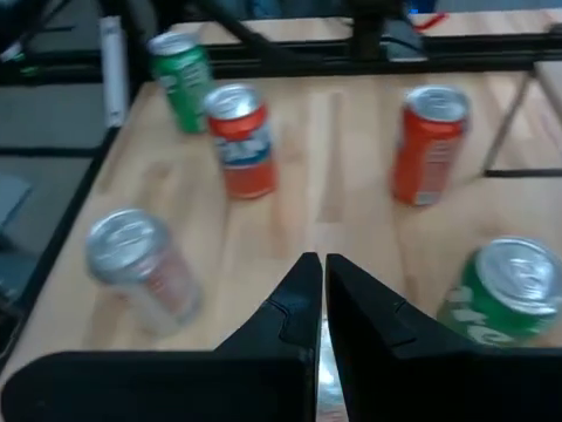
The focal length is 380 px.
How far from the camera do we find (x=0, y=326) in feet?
1.164

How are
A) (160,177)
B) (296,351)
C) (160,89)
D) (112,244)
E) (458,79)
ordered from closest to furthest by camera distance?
(296,351) → (112,244) → (160,177) → (458,79) → (160,89)

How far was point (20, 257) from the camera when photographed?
0.436m

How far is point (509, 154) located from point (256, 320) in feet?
1.620

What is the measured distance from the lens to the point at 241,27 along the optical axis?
0.549 m

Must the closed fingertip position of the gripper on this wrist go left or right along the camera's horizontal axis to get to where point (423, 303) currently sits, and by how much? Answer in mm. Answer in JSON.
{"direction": "right", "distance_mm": 121}

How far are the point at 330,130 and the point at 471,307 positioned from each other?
12.72 inches

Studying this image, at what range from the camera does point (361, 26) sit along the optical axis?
1.775 ft

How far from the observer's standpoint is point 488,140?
1.567 feet

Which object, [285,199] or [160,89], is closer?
[285,199]

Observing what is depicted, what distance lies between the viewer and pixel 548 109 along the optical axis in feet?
1.647

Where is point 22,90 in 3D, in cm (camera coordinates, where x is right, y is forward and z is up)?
(-45.2, 67.4, 21.0)

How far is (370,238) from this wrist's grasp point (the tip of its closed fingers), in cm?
30.9

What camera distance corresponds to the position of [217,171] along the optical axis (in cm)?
49.0

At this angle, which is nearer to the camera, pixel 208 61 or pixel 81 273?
pixel 81 273

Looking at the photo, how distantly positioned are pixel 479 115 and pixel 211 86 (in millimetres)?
364

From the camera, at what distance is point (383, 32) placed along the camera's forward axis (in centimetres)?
55.1

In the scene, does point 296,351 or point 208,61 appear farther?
point 208,61

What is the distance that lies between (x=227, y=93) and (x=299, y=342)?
1.166 ft

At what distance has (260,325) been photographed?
0.217 feet

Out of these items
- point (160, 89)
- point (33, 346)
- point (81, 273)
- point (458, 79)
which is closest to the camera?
point (33, 346)

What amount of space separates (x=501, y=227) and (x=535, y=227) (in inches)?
1.38

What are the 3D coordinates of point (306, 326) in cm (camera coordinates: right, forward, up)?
(0.4, 6.6, -2.0)

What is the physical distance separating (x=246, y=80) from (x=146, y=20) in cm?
18.4

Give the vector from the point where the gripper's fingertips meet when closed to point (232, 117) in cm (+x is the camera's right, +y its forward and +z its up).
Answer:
(-6.0, 25.5, 10.6)

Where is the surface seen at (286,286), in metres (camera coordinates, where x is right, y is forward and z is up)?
(0.001, 0.082, -0.016)

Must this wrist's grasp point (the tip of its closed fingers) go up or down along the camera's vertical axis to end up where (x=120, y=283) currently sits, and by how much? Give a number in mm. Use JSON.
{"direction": "down", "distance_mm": 35}
